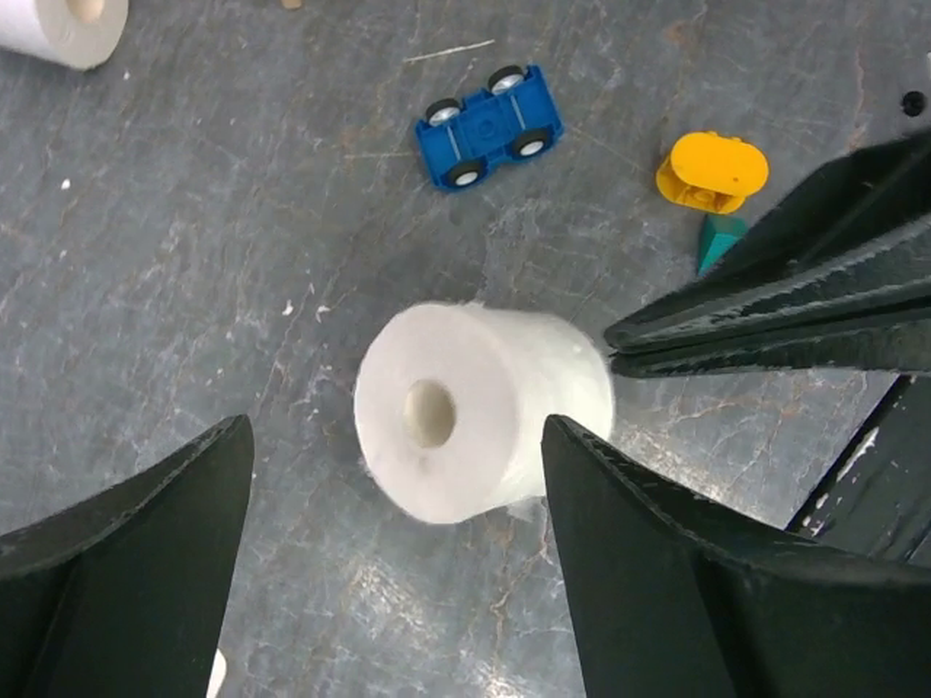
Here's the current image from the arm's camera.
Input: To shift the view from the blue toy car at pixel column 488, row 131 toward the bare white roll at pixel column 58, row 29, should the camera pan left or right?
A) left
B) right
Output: A)
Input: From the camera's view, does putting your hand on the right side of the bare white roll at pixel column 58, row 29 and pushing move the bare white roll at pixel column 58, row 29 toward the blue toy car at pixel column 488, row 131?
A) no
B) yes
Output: A)
